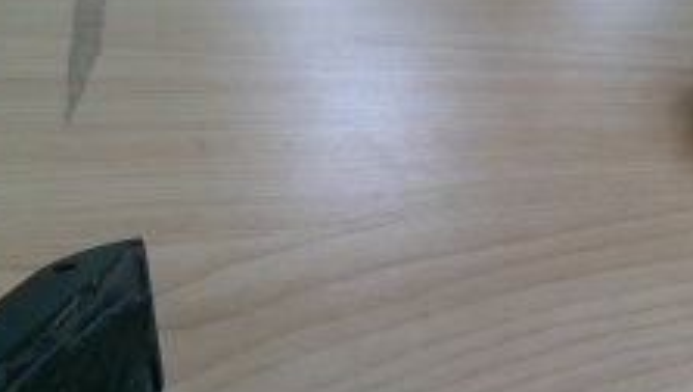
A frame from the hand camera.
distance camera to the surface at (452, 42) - 24.9 centimetres.
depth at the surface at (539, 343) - 14.8 centimetres.
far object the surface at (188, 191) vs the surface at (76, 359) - The surface at (188, 191).
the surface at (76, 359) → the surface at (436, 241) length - 11.1 centimetres.
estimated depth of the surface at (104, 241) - 16.1 centimetres.
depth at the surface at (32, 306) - 7.2 centimetres.
